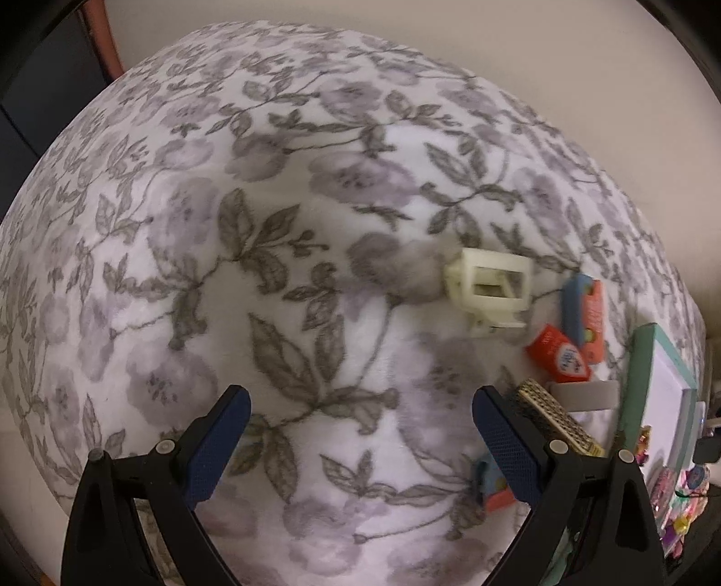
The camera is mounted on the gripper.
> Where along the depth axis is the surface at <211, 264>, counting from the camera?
Roughly 0.158 meters from the viewpoint.
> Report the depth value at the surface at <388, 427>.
It's 0.141 meters away.
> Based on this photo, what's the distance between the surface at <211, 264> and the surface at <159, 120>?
It comes to 0.216 meters.
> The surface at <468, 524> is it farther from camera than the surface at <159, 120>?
No
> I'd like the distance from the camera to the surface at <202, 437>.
Estimated at 0.070 meters.
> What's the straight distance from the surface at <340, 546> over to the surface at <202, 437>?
Best guess: 0.119 meters.
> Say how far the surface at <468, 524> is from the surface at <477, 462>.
About 0.047 meters apart.
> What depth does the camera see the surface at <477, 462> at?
The camera is 0.137 meters from the surface at <477, 462>.
